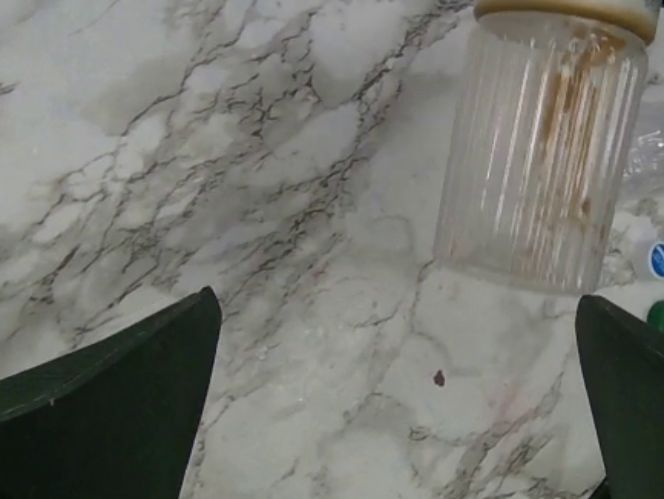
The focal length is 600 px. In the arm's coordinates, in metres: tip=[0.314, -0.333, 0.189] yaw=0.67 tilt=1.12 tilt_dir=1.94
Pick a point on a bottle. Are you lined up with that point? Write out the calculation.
Bottle: pixel (566, 25)
Going straight down, the gripper lands at: (227, 317)
Error right in the image: about 0.045 m
Error up in the image: about 0.079 m
Image right, in the arm's axes = (cos(yaw), sin(yaw)) = (cos(0.67), sin(0.67)) = (0.784, 0.621)
Image up, in the arm's axes = (-sin(yaw), cos(yaw)) = (-0.621, 0.784)
Move = error right * image right + error up * image up = 0.045 * (0.784, 0.621) + 0.079 * (-0.621, 0.784) = (-0.014, 0.090) m
New position = tip + move = (0.314, -0.333) + (-0.014, 0.090) = (0.300, -0.243) m
Distance to move = sqrt((-0.014)^2 + 0.090^2) = 0.091 m
Lined up (within 0.02 m)? 0.091 >= 0.02, so no
